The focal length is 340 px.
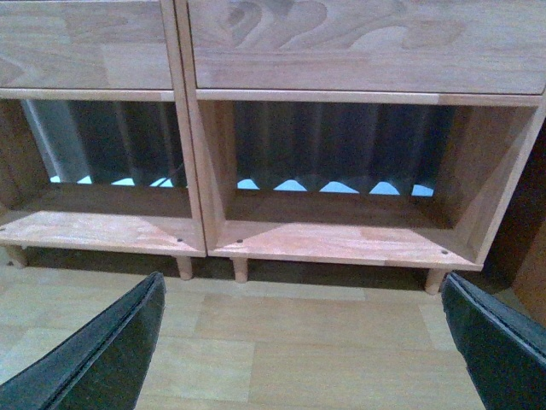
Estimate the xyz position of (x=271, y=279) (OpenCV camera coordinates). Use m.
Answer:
(-0.003, 0.174, 0.835)

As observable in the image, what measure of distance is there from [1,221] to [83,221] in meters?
0.209

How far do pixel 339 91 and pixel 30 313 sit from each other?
800 mm

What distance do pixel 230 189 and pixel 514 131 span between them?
60.7cm

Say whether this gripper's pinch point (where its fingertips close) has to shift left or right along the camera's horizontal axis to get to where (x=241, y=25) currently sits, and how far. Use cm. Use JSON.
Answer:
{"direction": "left", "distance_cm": 5.3}

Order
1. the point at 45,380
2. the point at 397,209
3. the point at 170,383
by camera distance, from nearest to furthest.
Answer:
the point at 45,380, the point at 170,383, the point at 397,209

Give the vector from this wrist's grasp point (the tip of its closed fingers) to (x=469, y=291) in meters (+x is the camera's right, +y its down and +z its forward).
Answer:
(0.044, -0.001, -0.011)

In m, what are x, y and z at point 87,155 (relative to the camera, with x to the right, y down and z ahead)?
(-0.516, -0.150, 0.938)

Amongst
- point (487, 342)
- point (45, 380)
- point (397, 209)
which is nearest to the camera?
point (45, 380)

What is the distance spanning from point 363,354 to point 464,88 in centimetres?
51.7

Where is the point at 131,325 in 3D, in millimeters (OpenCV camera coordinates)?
(-33, 28, 80)

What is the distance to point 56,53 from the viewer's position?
21.32 inches

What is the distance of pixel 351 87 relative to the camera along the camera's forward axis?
1.703 ft

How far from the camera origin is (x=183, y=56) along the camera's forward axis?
20.73 inches

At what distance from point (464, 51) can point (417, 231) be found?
44.1cm

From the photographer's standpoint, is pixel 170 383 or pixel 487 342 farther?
pixel 170 383

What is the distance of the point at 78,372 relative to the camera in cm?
6.4

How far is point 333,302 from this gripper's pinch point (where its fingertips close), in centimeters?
73.0

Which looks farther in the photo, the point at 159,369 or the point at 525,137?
the point at 159,369

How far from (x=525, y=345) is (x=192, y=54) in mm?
557

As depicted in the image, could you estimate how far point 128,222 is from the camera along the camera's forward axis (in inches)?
33.60

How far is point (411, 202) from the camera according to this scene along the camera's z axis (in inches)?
35.65

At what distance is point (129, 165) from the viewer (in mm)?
946

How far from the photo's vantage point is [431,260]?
727 millimetres

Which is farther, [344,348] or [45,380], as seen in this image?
[344,348]

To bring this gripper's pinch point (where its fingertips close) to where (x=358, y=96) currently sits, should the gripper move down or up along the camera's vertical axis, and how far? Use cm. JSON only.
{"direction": "up", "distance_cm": 19.7}

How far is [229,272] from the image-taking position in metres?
0.851
